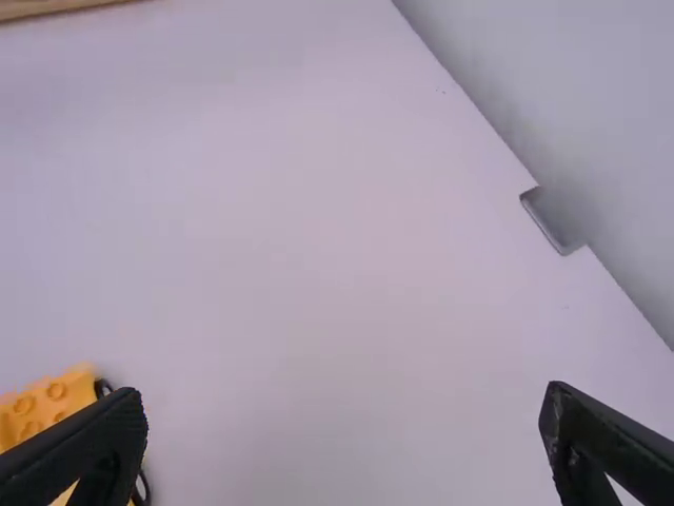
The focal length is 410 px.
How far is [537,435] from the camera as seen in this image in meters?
0.279

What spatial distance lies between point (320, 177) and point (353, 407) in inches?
6.91

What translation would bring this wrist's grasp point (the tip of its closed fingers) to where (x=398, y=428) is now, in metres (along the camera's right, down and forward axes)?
(0.038, 0.075, 0.170)

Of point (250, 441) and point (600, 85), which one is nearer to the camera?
point (250, 441)

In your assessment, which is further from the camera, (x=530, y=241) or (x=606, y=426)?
(x=530, y=241)

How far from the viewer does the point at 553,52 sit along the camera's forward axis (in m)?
0.340

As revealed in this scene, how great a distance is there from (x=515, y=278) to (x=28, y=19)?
17.92 inches

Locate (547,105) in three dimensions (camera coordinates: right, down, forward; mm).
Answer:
(185, -135, 364)

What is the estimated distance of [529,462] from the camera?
27.1cm

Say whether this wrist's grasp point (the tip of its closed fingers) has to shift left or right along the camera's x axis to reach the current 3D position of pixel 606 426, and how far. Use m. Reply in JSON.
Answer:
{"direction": "right", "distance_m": 0.046}

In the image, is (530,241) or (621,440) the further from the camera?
(530,241)

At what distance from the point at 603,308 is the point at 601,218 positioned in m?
0.082

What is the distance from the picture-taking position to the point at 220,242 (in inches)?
11.60

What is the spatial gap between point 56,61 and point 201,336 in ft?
0.858

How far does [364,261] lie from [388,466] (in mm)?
138

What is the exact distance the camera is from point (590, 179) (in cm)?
35.6

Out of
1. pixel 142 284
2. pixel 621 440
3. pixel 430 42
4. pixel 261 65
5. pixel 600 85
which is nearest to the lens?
pixel 621 440

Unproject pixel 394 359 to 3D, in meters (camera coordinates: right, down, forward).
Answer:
(0.038, 0.070, 0.283)

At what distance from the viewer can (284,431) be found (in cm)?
25.3

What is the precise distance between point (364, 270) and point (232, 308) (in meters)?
0.098

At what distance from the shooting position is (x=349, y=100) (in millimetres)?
372

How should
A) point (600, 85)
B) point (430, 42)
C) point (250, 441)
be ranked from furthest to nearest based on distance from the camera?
point (430, 42) → point (600, 85) → point (250, 441)

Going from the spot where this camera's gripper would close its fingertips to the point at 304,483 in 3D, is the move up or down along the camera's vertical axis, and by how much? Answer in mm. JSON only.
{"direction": "down", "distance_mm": 99}

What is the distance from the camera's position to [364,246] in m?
0.314

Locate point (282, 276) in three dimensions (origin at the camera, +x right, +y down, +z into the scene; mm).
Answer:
(-39, 13, 293)

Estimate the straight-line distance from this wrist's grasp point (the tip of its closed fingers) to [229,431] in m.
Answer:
0.180

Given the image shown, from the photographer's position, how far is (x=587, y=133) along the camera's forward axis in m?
0.342
